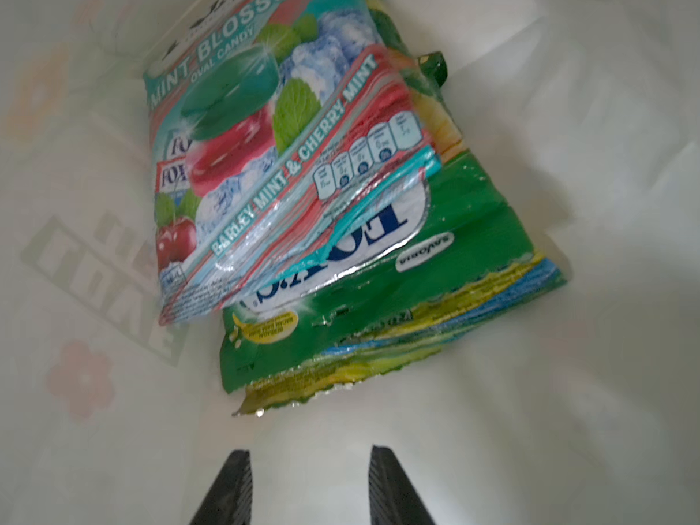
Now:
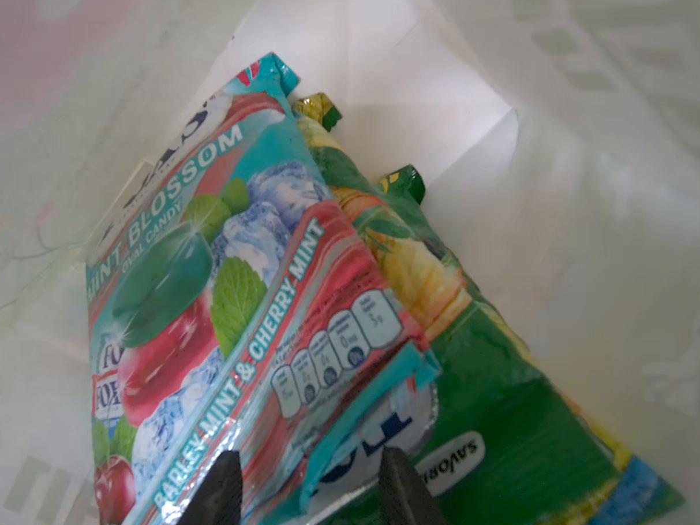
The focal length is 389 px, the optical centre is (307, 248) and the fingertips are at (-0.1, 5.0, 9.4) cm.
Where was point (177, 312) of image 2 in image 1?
[244, 115]
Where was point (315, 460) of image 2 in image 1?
[341, 223]
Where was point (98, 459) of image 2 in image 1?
[162, 222]
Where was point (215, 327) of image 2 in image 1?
[274, 131]
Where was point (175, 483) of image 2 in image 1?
[229, 237]
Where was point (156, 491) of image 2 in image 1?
[214, 241]
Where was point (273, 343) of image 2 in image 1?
[319, 148]
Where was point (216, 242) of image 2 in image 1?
[284, 64]
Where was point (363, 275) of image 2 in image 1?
[401, 100]
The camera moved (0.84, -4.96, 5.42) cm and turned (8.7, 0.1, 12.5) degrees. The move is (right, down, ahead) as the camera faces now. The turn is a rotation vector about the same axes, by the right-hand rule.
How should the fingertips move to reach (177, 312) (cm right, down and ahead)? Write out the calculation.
Match in image 1: (244, 115)
Lens distortion: small, but non-square pixels can throw off triangulation
Estimated depth: about 14.2 cm
Right of the camera = (x - centre x) * depth / focal length = (177 - 307) * 14.2 / 389 = -4.7 cm
Down from the camera = (y - centre y) * depth / focal length = (312 - 248) * 14.2 / 389 = 2.3 cm
Offset = (right, down, depth) - fingertips = (-4.7, 2.3, 14.2) - (-0.1, 5.0, 9.4) = (-4.6, -2.7, 4.8) cm
Between the fingers? no
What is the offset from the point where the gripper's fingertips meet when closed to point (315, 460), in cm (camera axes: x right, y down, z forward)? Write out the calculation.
Match in image 1: (341, 223)
Lens distortion: small, but non-square pixels can throw off triangulation
Estimated depth: about 10.4 cm
Right of the camera: about 0.2 cm
Down from the camera: about 5.3 cm
Offset = (right, down, depth) - fingertips = (0.2, 5.3, 10.4) - (-0.1, 5.0, 9.4) = (0.3, 0.3, 1.0) cm
Between the fingers? maybe
